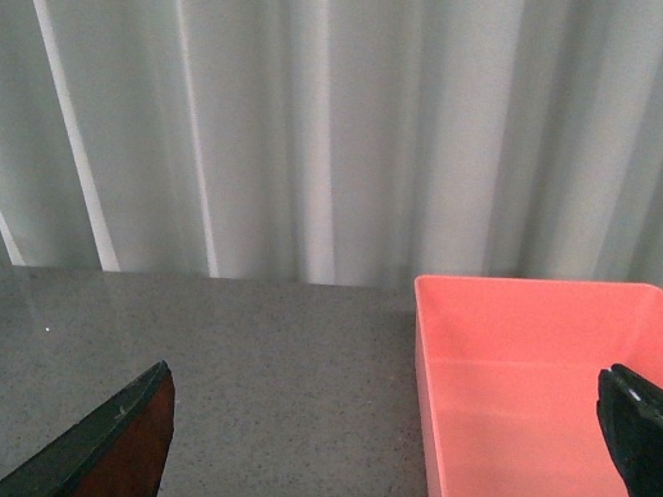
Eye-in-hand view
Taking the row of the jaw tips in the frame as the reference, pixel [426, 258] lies above it.
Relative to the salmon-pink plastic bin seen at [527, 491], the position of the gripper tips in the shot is higher.
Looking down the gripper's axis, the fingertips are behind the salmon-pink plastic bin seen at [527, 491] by 7.4in.
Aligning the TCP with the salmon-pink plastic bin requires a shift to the right.
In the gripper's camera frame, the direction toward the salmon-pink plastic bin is down.
